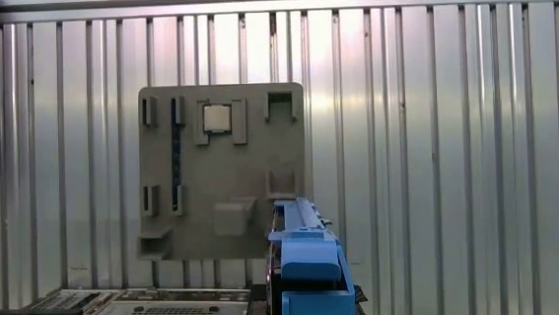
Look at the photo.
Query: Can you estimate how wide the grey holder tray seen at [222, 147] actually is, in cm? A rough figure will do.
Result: Around 20 centimeters
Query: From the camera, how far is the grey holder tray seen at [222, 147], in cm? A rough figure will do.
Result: Around 49 centimeters
